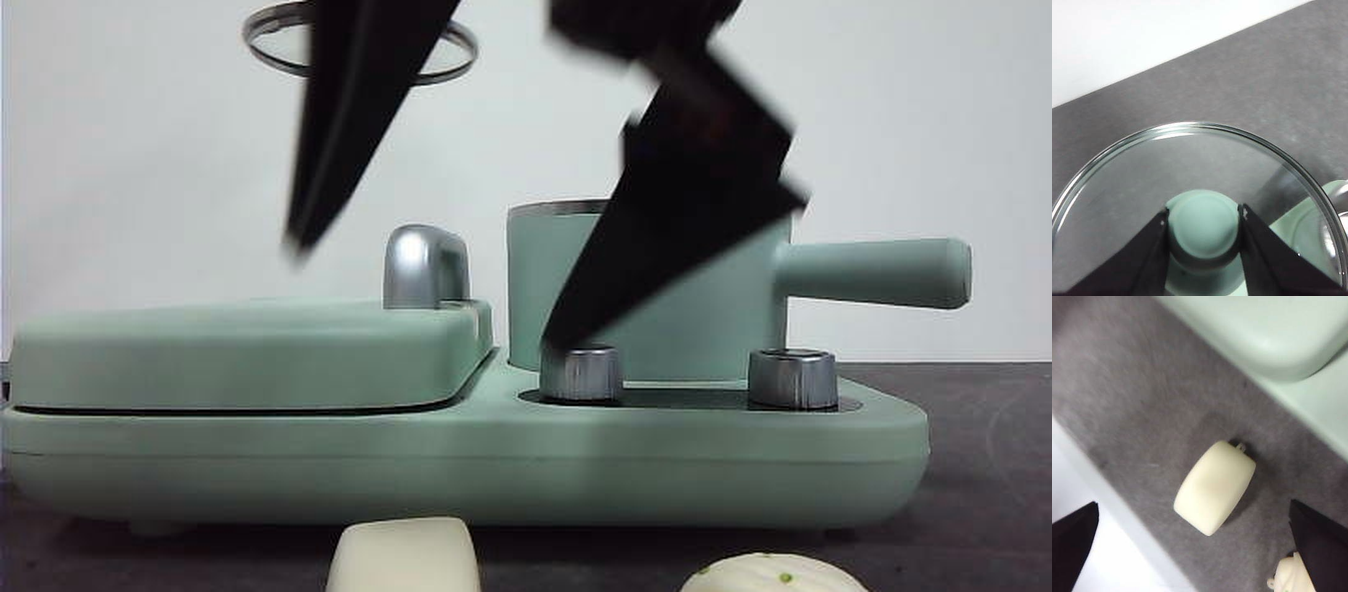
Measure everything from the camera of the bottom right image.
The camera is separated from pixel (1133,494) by 234 mm.
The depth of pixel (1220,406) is 216 mm.
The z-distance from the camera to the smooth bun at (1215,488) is 176 mm.
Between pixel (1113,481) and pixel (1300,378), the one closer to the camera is pixel (1300,378).
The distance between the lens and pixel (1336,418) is 144 mm.
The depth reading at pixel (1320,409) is 146 mm.
